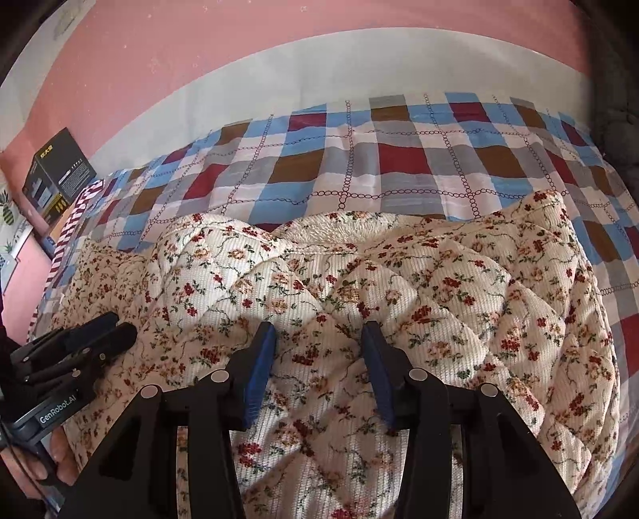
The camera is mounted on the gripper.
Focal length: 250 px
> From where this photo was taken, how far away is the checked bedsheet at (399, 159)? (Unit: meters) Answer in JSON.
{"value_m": 0.299}
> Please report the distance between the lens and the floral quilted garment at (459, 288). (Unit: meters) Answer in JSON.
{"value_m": 0.100}
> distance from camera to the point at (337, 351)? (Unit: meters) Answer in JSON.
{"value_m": 0.100}
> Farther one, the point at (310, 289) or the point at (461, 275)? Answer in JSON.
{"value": "point at (310, 289)"}
